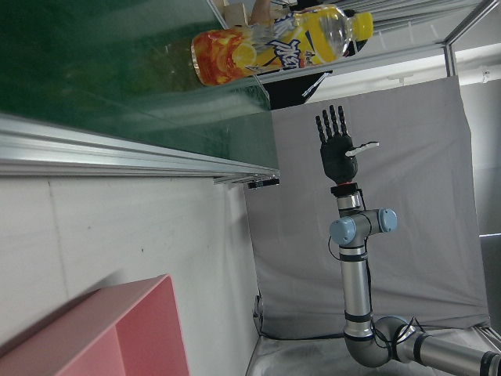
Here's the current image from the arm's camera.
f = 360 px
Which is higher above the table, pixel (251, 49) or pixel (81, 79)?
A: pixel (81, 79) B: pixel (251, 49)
B: pixel (251, 49)
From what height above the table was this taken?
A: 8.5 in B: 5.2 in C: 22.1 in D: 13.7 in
B: 5.2 in
